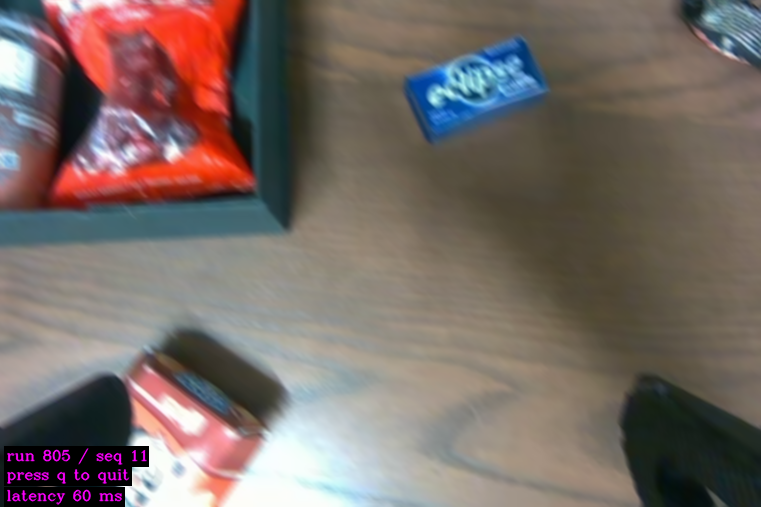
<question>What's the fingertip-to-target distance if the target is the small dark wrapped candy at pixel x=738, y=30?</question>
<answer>356 millimetres</answer>
